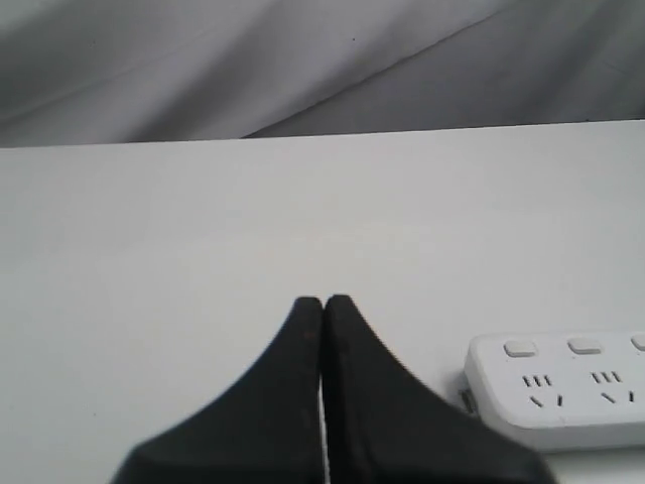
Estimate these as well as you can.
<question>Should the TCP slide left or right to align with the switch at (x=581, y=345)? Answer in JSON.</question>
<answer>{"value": "right"}</answer>
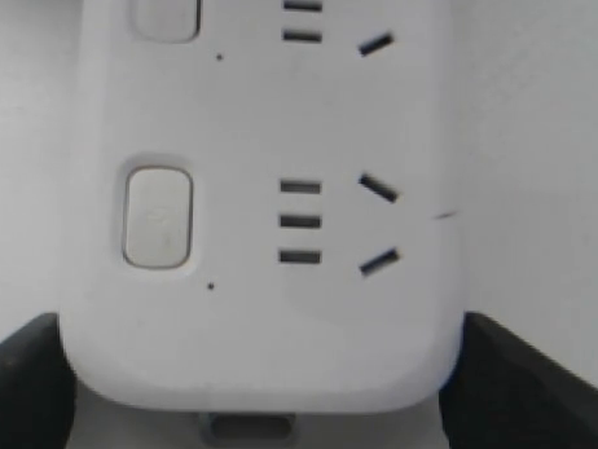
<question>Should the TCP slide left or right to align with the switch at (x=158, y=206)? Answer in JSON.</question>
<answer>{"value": "left"}</answer>
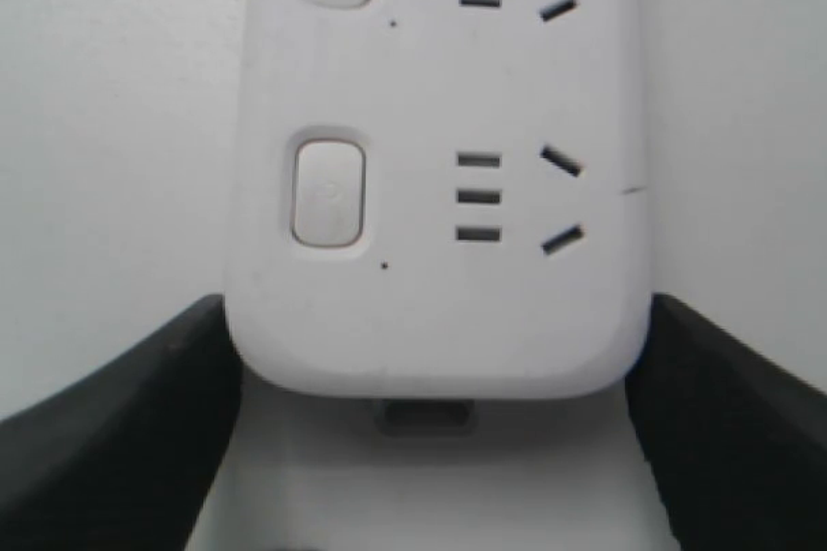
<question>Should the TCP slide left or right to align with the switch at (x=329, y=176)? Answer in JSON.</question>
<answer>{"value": "left"}</answer>
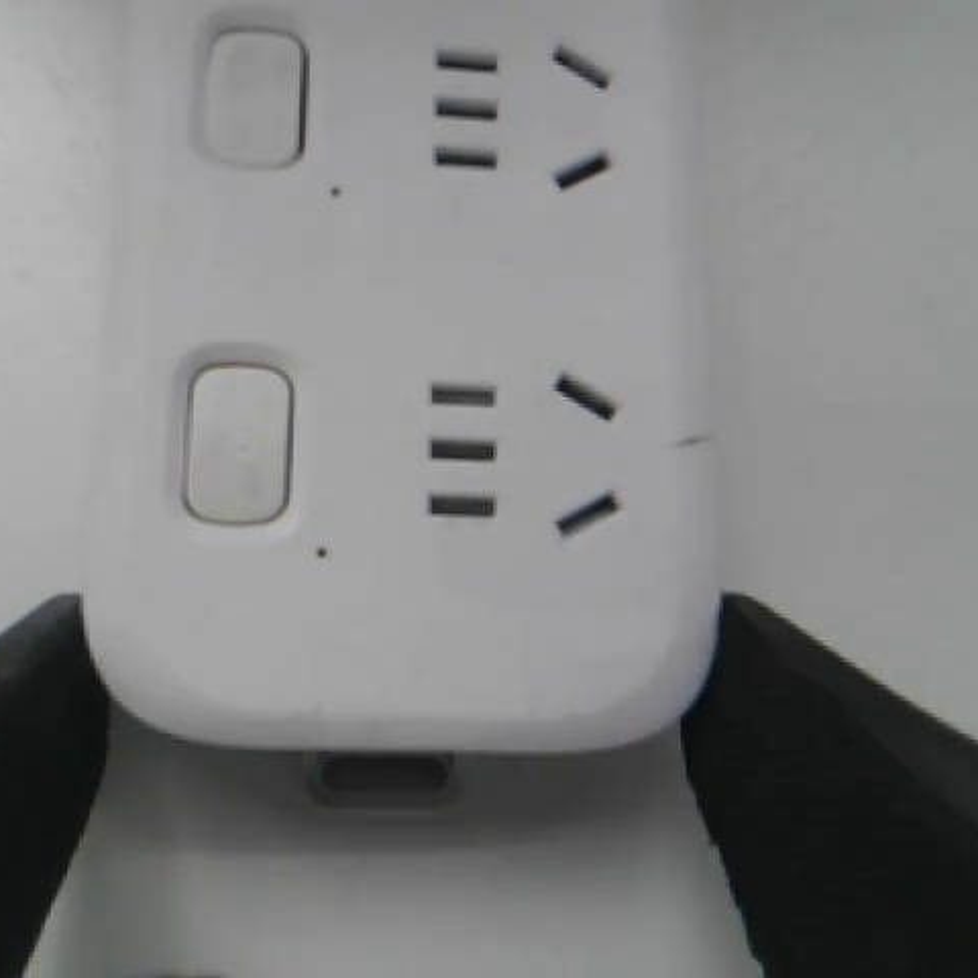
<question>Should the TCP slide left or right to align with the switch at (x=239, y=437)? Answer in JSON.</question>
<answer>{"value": "left"}</answer>
